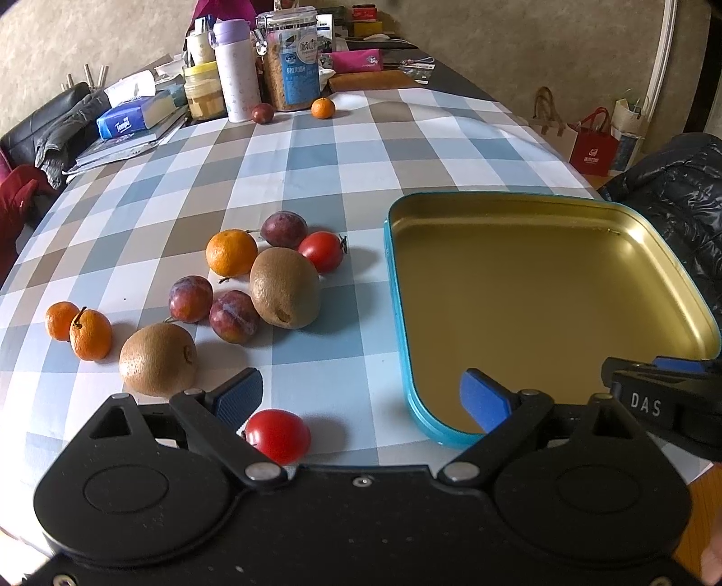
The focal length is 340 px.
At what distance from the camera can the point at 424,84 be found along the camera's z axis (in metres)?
0.626

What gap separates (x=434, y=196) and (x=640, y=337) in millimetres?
233

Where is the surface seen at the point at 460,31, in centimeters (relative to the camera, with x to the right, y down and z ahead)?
(48.1, -131.6, 125.6)

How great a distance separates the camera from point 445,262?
11.00 inches

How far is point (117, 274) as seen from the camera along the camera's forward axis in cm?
28.6

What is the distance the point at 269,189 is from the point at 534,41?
1.855 m

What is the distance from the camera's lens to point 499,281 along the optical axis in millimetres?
266

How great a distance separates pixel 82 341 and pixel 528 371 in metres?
0.348

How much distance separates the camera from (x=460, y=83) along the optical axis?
655mm

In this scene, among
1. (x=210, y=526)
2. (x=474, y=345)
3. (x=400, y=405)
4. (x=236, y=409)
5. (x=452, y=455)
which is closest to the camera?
(x=210, y=526)

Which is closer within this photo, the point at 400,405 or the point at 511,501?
the point at 511,501

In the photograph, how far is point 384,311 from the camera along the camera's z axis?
25.2 cm

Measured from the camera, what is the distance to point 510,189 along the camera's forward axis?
1.179ft

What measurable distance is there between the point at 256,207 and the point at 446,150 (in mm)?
260

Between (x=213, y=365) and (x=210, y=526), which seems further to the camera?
(x=213, y=365)

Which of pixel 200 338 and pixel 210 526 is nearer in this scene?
pixel 210 526

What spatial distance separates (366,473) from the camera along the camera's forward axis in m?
0.060

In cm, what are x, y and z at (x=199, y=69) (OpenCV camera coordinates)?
(-30.8, -42.0, 46.9)

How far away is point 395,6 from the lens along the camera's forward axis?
1.151 metres

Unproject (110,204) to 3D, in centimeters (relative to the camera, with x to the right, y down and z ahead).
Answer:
(-37.2, -13.1, 37.8)

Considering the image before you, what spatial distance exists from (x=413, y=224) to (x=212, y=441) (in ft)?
0.875

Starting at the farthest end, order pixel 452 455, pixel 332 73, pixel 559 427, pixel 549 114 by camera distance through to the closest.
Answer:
pixel 549 114 → pixel 332 73 → pixel 452 455 → pixel 559 427
